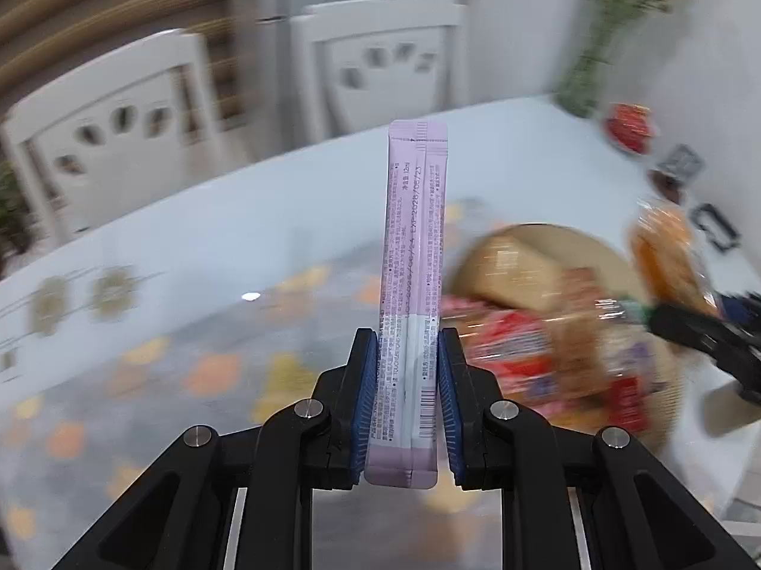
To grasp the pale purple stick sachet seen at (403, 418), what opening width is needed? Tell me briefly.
Approximately 1.8 cm.
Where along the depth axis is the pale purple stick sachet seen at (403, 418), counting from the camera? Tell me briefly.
About 10.4 cm from the camera.
